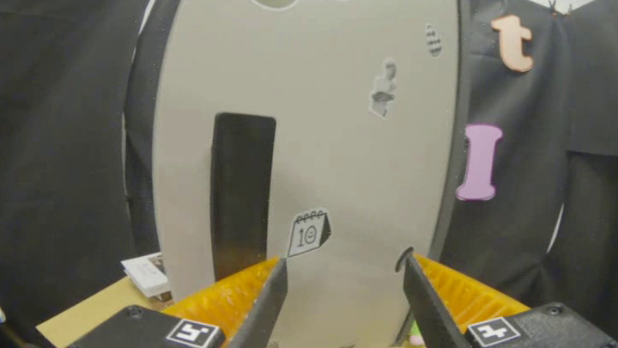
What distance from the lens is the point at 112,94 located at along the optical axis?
0.851 m

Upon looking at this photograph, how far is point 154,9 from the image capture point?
0.848 m

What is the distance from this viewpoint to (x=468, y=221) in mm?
858

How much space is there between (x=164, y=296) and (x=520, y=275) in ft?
4.303

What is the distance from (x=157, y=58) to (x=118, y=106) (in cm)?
27.6

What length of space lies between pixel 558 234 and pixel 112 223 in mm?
1834

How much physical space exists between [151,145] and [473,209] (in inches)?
49.20

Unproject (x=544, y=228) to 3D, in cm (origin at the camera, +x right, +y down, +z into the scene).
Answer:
(90.4, 27.3, 76.4)

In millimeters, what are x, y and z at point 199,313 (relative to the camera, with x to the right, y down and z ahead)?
(-46, 66, 92)

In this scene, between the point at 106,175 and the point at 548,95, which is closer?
the point at 548,95

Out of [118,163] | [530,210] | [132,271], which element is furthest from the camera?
[118,163]

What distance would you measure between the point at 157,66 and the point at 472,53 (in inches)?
46.93

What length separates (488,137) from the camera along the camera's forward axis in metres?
0.782

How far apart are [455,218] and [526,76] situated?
0.655 metres

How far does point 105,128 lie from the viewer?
0.862 m

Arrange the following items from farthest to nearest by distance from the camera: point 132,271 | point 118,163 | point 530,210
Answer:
point 118,163 → point 530,210 → point 132,271

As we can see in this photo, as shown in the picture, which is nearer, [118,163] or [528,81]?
[528,81]

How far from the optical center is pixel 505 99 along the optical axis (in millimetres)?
741

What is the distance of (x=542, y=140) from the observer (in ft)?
2.366

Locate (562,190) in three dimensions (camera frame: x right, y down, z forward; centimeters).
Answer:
(95.4, 10.1, 71.4)

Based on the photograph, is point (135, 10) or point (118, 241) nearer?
point (135, 10)

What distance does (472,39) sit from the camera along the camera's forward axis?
28.77 inches

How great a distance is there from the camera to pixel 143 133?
0.973 metres
